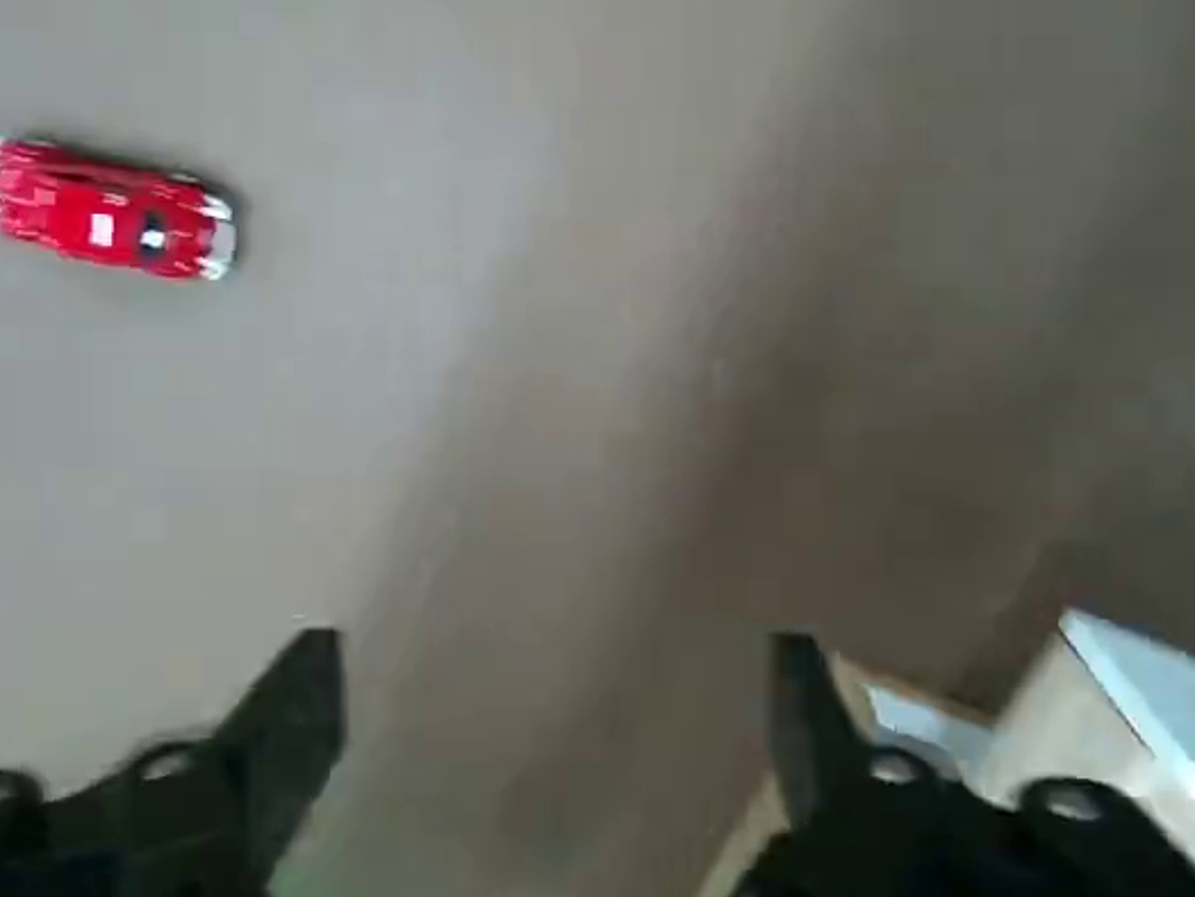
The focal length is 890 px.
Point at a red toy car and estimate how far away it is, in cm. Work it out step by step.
Position in the image: (110, 212)
Edge pixels: (93, 259), (116, 164)
Apparent span = √((116 − 93)² + (259 − 164)²) = 98 px
Actual span ≈ 4.5 cm
Depth = focal length × actual span / apparent span = 890 × 4.5 / 98 = 40.9 cm
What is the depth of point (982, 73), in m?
0.364
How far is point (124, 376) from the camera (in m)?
0.440
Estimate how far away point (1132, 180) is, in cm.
37.3
